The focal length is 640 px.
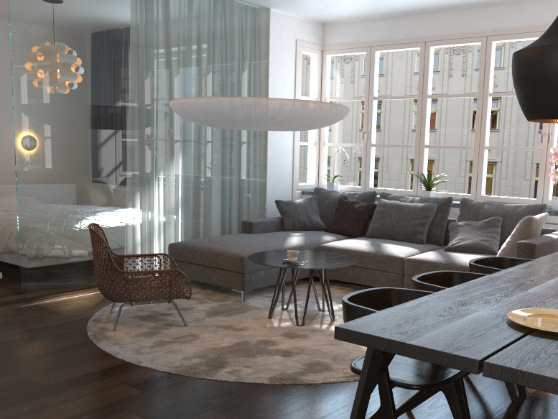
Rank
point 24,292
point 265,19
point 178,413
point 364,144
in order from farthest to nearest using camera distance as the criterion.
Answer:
point 364,144
point 265,19
point 24,292
point 178,413

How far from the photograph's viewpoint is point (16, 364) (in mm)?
3740

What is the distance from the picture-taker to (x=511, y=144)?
59.5m

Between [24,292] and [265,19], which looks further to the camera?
[265,19]

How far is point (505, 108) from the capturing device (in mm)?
59913

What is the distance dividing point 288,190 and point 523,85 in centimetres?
539

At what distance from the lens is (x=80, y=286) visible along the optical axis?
5485 millimetres

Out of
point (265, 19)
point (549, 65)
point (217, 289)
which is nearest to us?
point (549, 65)

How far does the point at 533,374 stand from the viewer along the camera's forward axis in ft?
5.73

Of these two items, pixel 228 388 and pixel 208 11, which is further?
pixel 208 11

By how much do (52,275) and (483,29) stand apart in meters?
4.71

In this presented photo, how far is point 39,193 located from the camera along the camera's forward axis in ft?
16.9

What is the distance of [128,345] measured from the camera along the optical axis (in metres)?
4.11

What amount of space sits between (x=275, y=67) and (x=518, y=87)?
5.17 meters

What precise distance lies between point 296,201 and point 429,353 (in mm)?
5015

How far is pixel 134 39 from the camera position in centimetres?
573

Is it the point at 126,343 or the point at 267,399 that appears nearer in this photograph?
the point at 267,399

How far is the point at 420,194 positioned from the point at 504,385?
3668mm

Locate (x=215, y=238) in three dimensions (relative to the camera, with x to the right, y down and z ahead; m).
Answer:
(-0.60, 0.28, 6.06)

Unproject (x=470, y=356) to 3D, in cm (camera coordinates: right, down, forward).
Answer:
(58, 45, 188)

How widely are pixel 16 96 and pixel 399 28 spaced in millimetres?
4066

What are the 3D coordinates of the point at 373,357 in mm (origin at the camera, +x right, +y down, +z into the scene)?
(338, 533, 2245)

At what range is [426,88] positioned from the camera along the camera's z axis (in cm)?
686
